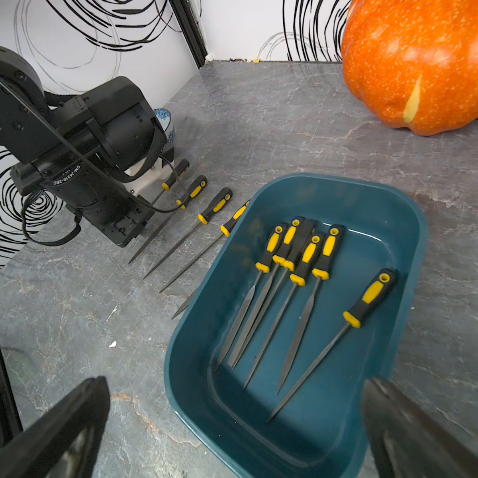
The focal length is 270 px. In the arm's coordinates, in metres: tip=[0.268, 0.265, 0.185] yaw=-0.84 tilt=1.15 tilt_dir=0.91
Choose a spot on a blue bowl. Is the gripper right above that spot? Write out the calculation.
Blue bowl: at (312, 442)
Going straight down, the gripper lands at: (312, 429)
Error right in the image ≈ -0.002 m
Error up in the image ≈ -0.008 m
Image right, in the arm's axes = (cos(yaw), sin(yaw)) = (cos(-0.84), sin(-0.84)) = (0.667, -0.745)
Image up, in the arm's axes = (-sin(yaw), cos(yaw)) = (0.745, 0.667)
Move = error right · image right + error up · image up = -0.002 · (0.667, -0.745) + (-0.008) · (0.745, 0.667) = (-0.007, -0.004) m
Target = tip + move = (0.268, 0.265) + (-0.007, -0.004) = (0.261, 0.261) m
Distance to move = √((-0.007)² + (-0.004)²) = 0.008 m
Lined up (within 0.02 m)? 0.008 < 0.02, so yes
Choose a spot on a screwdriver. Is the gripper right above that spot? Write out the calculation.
Screwdriver: at (376, 291)
Going straight down, the gripper lands at: (312, 429)
Error right in the image ≈ 0.076 m
Error up in the image ≈ 0.097 m
Image right, in the arm's axes = (cos(yaw), sin(yaw)) = (cos(-0.84), sin(-0.84)) = (0.667, -0.745)
Image up, in the arm's axes = (-sin(yaw), cos(yaw)) = (0.745, 0.667)
Move = error right · image right + error up · image up = 0.076 · (0.667, -0.745) + 0.097 · (0.745, 0.667) = (0.123, 0.008) m
Target = tip + move = (0.268, 0.265) + (0.123, 0.008) = (0.391, 0.273) m
Distance to move = √(0.123² + 0.008²) = 0.123 m
Lined up (within 0.02 m)? 0.123 ≥ 0.02, so no
